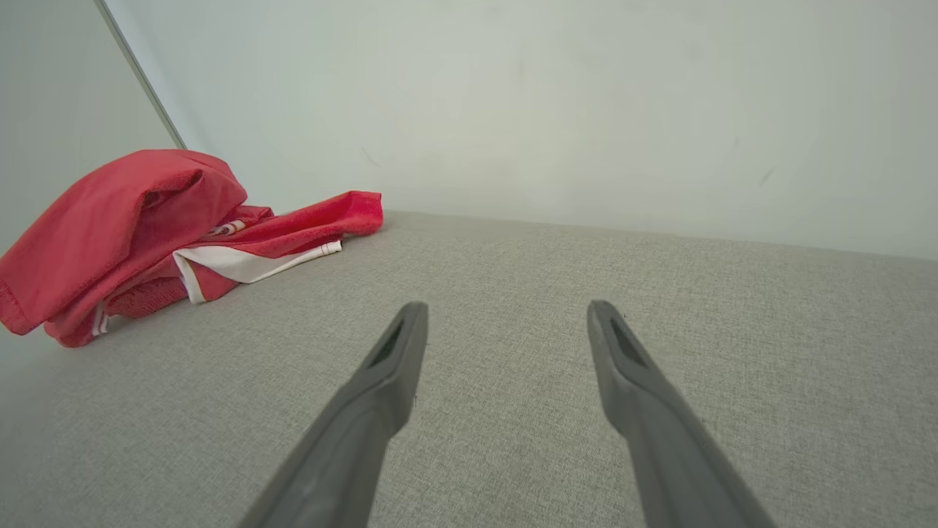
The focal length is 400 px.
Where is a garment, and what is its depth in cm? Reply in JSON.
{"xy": [148, 240], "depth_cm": 30.6}
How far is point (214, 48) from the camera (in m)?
0.689
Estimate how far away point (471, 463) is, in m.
0.176
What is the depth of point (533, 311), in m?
0.256
